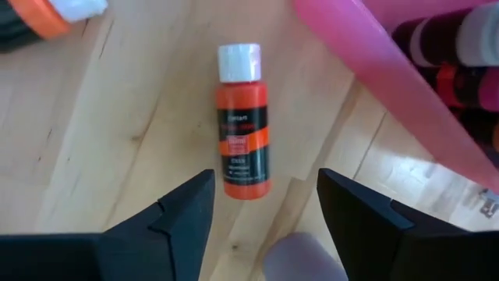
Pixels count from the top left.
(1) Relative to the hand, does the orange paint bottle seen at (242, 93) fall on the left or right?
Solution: Left.
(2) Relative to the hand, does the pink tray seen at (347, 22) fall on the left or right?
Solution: Right.
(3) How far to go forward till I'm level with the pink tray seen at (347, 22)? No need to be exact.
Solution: Approximately 6 centimetres.
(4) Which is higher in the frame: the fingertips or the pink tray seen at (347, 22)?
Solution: The pink tray seen at (347, 22).
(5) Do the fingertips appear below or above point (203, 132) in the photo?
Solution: Below.
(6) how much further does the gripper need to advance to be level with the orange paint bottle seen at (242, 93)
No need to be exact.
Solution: Approximately 6 centimetres.
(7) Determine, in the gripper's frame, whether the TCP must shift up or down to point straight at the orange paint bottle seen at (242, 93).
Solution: Up.
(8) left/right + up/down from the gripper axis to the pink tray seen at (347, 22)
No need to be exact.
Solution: Right: 4 centimetres, up: 7 centimetres.
